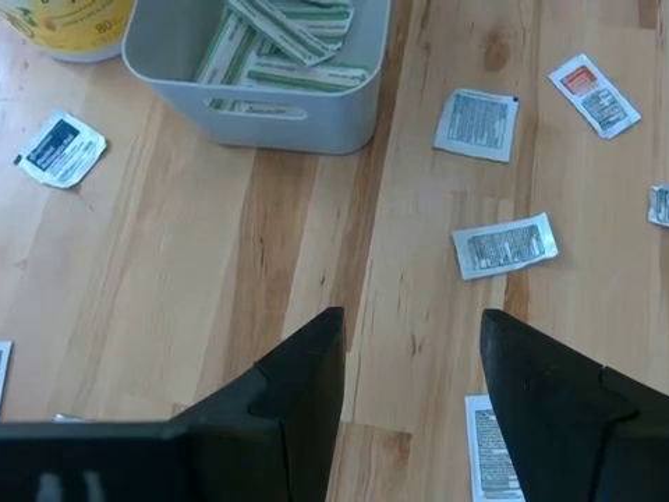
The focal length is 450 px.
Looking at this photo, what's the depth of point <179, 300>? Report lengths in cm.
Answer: Its depth is about 29.6 centimeters.
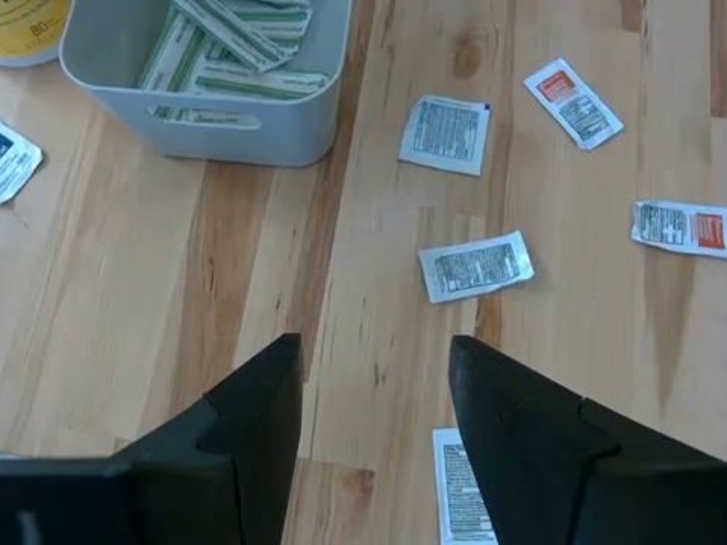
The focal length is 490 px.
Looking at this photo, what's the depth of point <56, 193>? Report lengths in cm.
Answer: Its depth is about 29.8 centimeters.
